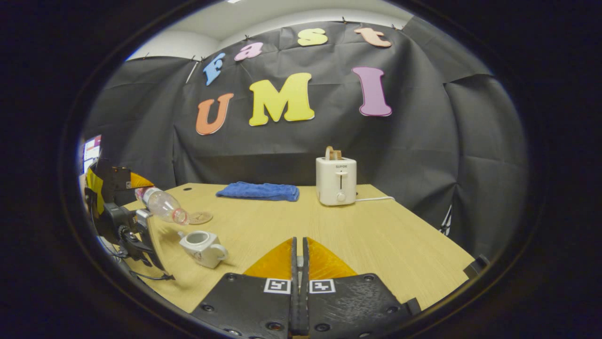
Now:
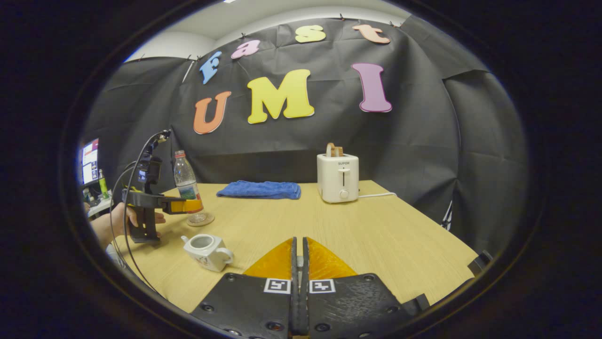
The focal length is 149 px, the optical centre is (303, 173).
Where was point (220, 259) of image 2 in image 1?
[214, 255]
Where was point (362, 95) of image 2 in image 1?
[362, 99]
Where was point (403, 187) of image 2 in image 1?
[401, 191]
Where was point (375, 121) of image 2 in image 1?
[375, 125]
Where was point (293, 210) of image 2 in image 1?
[290, 212]
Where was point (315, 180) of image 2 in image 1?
[314, 183]
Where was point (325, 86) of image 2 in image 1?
[326, 89]
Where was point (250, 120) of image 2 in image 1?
[251, 122]
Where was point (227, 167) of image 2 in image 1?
[227, 168]
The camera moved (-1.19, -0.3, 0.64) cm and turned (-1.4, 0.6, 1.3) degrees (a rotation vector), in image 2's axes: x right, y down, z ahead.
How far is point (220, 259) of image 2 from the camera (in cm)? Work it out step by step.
In image 1: (214, 255)
Lens distortion: too large to triangulate
Estimated depth ≈ 17.1 cm
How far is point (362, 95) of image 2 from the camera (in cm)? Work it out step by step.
In image 1: (362, 99)
Lens distortion: too large to triangulate
Estimated depth ≈ 55.0 cm
